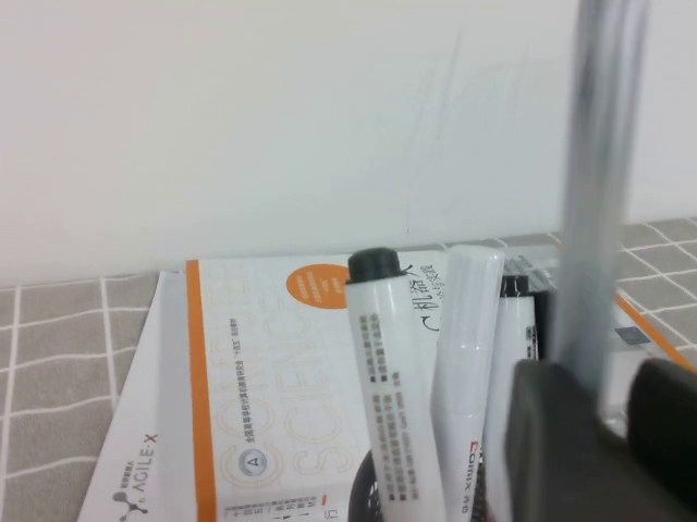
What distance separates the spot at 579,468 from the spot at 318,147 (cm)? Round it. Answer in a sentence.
The direct distance between the spot at 579,468 and the spot at 318,147 works out to 37 cm.
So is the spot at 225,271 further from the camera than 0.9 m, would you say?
no
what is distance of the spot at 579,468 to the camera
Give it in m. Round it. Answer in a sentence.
From the lens, the spot at 579,468 is about 0.07 m away.
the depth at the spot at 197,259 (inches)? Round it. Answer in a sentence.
The spot at 197,259 sits 17 in from the camera.
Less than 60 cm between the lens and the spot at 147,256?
yes
